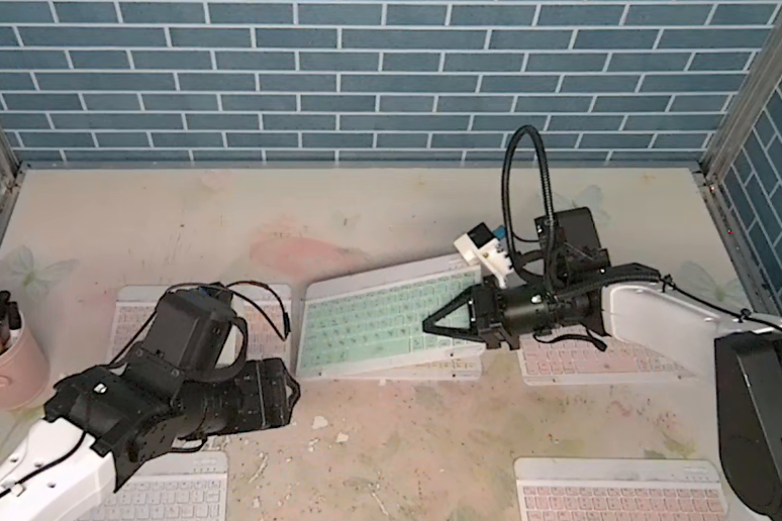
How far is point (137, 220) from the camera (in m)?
1.159
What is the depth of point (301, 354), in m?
0.968
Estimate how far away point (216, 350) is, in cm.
63.4
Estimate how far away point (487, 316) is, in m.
0.822
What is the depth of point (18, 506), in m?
0.482
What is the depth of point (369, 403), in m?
0.964
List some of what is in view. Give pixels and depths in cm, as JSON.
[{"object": "pink pen holder cup", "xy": [15, 378], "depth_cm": 90.8}]
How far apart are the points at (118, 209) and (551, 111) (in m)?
0.710
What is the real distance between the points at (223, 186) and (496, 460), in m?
0.601
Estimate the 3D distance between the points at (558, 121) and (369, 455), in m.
0.629
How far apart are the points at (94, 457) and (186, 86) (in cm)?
74.3
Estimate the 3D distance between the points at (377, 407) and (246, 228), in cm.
35.4
